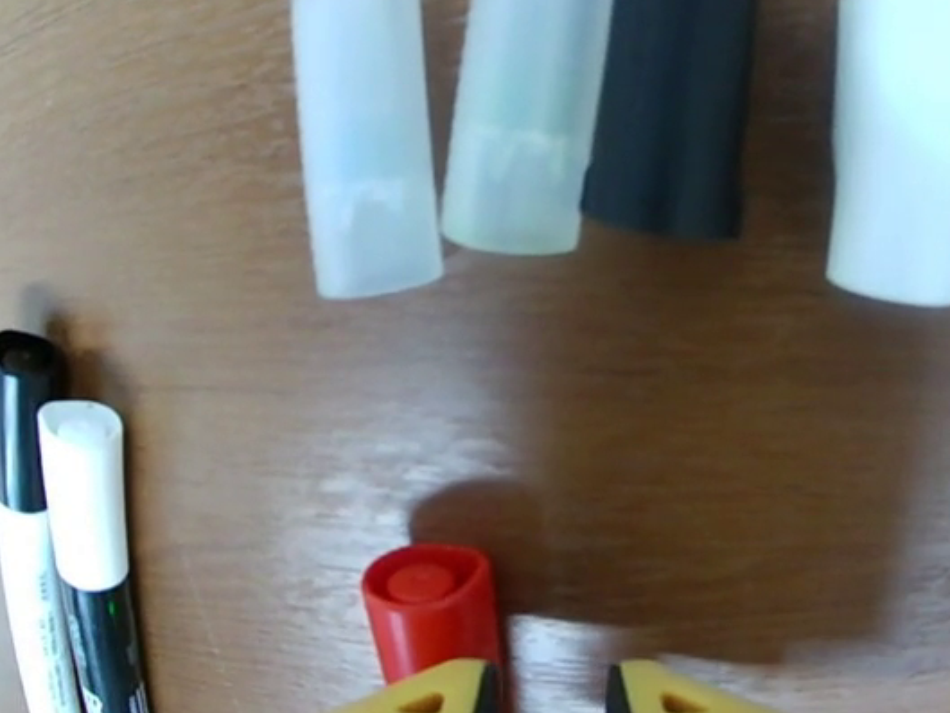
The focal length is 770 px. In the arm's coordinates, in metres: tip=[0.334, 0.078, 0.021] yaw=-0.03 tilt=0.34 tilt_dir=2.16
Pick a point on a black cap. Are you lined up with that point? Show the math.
Black cap: pixel (661, 176)
Where the gripper would land: (603, 626)
Error right in the image: about 0.007 m
Error up in the image: about 0.063 m
Image right, in the arm's axes = (cos(yaw), sin(yaw)) = (cos(-0.03), sin(-0.03)) = (1.000, -0.030)
Image up, in the arm's axes = (-sin(yaw), cos(yaw)) = (0.030, 1.000)
Move = error right * image right + error up * image up = 0.007 * (1.000, -0.030) + 0.063 * (0.030, 1.000) = (0.009, 0.063) m
Goal = tip + move = (0.334, 0.078) + (0.009, 0.063) = (0.343, 0.141) m
Length of the move = sqrt(0.009^2 + 0.063^2) = 0.064 m
Lined up (within 0.02 m)? 0.064 >= 0.02, so no
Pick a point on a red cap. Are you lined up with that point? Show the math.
Red cap: pixel (431, 607)
Where the gripper would land: (603, 626)
Error right in the image: about -0.020 m
Error up in the image: about 0.009 m
Image right, in the arm's axes = (cos(yaw), sin(yaw)) = (cos(-0.03), sin(-0.03)) = (1.000, -0.030)
Image up, in the arm's axes = (-sin(yaw), cos(yaw)) = (0.030, 1.000)
Move = error right * image right + error up * image up = -0.020 * (1.000, -0.030) + 0.009 * (0.030, 1.000) = (-0.020, 0.010) m
Goal = tip + move = (0.334, 0.078) + (-0.020, 0.010) = (0.314, 0.088) m
Length of the move = sqrt((-0.020)^2 + 0.010^2) = 0.022 m
Lined up (within 0.02 m)? 0.022 >= 0.02, so no
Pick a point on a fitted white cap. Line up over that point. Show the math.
Fitted white cap: pixel (911, 85)
Where the gripper would land: (603, 626)
Error right in the image: about 0.033 m
Error up in the image: about 0.073 m
Image right, in the arm's axes = (cos(yaw), sin(yaw)) = (cos(-0.03), sin(-0.03)) = (1.000, -0.030)
Image up, in the arm's axes = (-sin(yaw), cos(yaw)) = (0.030, 1.000)
Move = error right * image right + error up * image up = 0.033 * (1.000, -0.030) + 0.073 * (0.030, 1.000) = (0.035, 0.072) m
Goal = tip + move = (0.334, 0.078) + (0.035, 0.072) = (0.369, 0.150) m
Length of the move = sqrt(0.035^2 + 0.072^2) = 0.080 m
Lined up already (within 0.02 m)? 0.080 >= 0.02, so no
